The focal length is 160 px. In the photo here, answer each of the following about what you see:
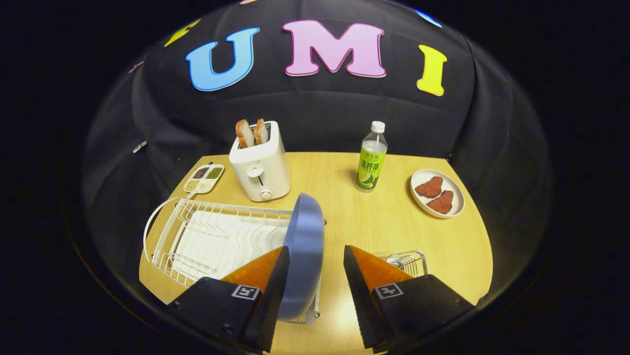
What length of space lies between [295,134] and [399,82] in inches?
18.00

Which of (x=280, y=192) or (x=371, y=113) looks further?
(x=371, y=113)

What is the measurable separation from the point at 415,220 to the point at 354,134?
410 millimetres

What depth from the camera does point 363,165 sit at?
370 mm

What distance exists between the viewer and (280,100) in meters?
0.458

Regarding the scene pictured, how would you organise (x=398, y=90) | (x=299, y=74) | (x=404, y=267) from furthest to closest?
(x=398, y=90) > (x=299, y=74) > (x=404, y=267)

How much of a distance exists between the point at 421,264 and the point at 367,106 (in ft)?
1.859

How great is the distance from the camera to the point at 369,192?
0.424 meters

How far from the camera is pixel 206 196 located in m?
0.428

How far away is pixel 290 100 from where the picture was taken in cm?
45.9

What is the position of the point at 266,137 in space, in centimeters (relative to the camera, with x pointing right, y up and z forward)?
(-12.9, 12.9, 36.2)

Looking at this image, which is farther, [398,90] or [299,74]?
[398,90]

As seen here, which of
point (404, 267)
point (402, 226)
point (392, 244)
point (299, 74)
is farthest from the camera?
point (299, 74)

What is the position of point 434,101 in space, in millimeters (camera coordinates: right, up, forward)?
(479, 394, 449)

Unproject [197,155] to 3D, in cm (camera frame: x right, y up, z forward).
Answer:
(-59.4, 16.0, 61.3)

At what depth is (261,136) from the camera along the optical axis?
1.114ft

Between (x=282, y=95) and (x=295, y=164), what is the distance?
0.275 m

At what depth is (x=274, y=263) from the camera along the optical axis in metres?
0.106

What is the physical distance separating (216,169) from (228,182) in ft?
0.325

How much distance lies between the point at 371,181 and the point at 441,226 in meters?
0.246

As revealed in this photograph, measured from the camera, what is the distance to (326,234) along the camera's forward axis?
34.6cm

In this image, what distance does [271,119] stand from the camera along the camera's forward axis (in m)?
0.511

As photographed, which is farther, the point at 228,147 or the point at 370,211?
the point at 228,147
